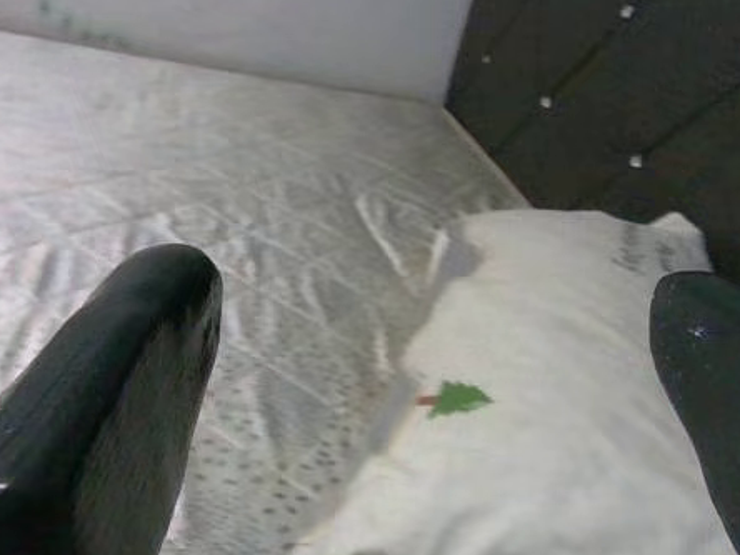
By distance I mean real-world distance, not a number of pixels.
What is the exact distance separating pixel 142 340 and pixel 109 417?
0.034ft

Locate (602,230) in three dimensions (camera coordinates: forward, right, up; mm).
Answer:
(712, 248, 50)

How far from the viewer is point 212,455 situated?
55.4 cm

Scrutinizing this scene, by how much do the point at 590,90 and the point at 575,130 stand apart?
0.211 ft

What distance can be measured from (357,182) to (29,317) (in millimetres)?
546

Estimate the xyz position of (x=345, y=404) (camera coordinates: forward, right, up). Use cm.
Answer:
(64.1, -2.2, -11.8)

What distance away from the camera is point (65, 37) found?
1.301 metres

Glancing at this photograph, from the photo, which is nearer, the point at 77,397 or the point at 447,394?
the point at 77,397

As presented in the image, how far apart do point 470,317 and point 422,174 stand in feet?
2.005

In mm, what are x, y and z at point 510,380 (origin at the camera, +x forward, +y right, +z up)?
(494, 103, -75)

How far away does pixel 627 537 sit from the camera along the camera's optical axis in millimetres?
402

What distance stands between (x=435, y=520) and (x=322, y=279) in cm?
42.6

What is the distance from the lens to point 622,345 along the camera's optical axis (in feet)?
1.716

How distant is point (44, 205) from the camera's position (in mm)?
797

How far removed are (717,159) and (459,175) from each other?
47.7 centimetres

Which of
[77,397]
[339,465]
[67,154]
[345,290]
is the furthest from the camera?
[67,154]

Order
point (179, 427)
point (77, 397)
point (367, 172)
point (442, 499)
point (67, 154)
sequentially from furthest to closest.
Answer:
point (367, 172)
point (67, 154)
point (442, 499)
point (179, 427)
point (77, 397)

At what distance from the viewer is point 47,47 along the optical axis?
1.239m

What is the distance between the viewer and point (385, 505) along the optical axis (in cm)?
44.1

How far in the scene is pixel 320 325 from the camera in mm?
731

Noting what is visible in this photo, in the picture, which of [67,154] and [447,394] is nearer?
[447,394]

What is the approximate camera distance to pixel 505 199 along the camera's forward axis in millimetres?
1140

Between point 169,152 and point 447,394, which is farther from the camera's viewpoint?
point 169,152
